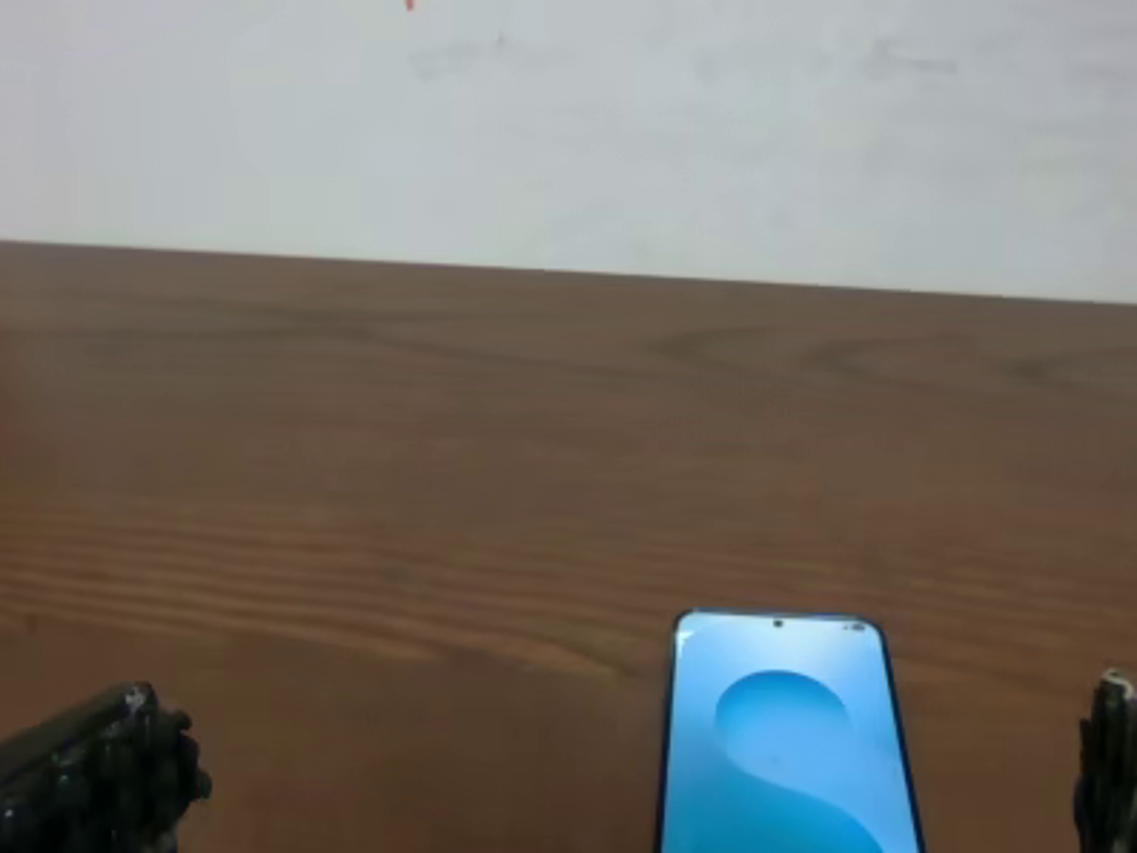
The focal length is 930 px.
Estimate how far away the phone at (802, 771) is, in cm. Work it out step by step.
Physical span ≈ 7.2 cm
Edge pixels: (665, 771), (906, 771)
Span in pixels = 906 - 665 = 241 px
Distance = focal length * physical span / span in pixels = 930 * 7.2 / 241 = 27.8 cm
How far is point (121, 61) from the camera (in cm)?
57.0
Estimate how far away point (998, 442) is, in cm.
45.3
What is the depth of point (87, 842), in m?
0.079
